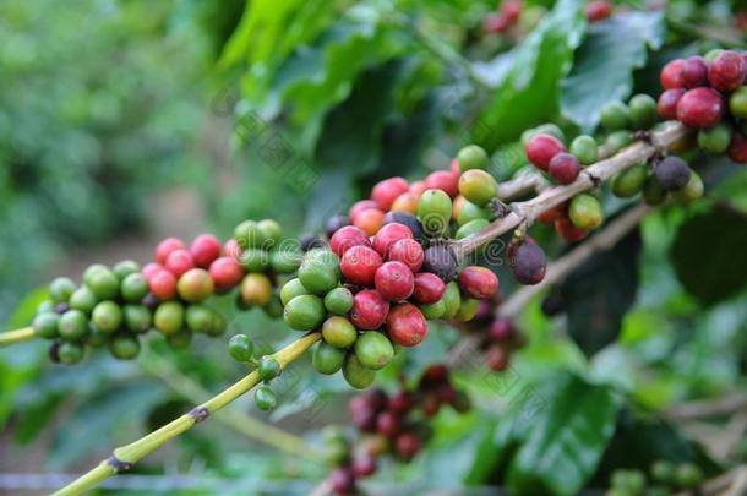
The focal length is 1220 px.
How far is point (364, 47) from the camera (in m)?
0.63
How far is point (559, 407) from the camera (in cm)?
60.2
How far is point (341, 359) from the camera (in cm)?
37.6
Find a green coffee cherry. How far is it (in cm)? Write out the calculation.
Location: (435, 212)
Opposite edges: (434, 190), (436, 235)
Size in the image = sqrt((436 - 434)^2 + (235 - 190)^2) = 45 px
True size ≈ 1.5 cm
Depth = focal length * true size / size in the image = 1220 * 1.5 / 45 = 40.7 cm
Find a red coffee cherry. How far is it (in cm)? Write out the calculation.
Location: (407, 325)
Opposite edges: (397, 305), (415, 344)
Size in the image = sqrt((415 - 397)^2 + (344 - 305)^2) = 43 px
True size ≈ 1.3 cm
Depth = focal length * true size / size in the image = 1220 * 1.3 / 43 = 36.9 cm
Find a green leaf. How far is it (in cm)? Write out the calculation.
Location: (609, 64)
Opposite edges: (568, 118), (648, 12)
Size in the image = sqrt((648 - 568)^2 + (118 - 12)^2) = 133 px
True size ≈ 5.7 cm
Depth = focal length * true size / size in the image = 1220 * 5.7 / 133 = 52.3 cm
